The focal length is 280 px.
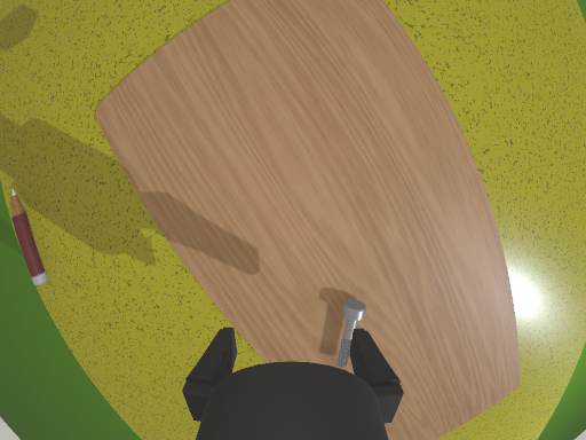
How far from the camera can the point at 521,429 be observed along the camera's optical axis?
0.252m

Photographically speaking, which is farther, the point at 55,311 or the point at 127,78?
the point at 55,311

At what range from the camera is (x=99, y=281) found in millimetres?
182

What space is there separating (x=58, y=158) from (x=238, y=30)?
6.47 inches

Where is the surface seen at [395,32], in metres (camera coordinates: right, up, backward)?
(0.064, 0.117, -0.138)

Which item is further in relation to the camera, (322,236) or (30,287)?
(30,287)

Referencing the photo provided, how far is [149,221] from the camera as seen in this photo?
17.0 cm

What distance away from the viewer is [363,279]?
176 mm

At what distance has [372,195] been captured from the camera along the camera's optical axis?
0.163 meters

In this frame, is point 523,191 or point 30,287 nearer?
point 523,191

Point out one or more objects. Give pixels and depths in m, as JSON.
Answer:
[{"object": "bolt", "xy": [353, 314], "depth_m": 0.166}, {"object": "marker", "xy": [28, 242], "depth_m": 0.163}]

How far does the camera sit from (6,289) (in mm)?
895

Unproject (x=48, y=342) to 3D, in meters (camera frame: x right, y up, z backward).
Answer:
(-1.288, -0.643, -0.959)

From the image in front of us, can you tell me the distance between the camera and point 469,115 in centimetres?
15.1

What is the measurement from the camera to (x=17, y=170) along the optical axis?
0.159 m

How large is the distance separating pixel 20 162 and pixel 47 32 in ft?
0.382

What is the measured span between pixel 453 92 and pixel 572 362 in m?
0.433

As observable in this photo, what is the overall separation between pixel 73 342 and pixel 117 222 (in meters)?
0.158
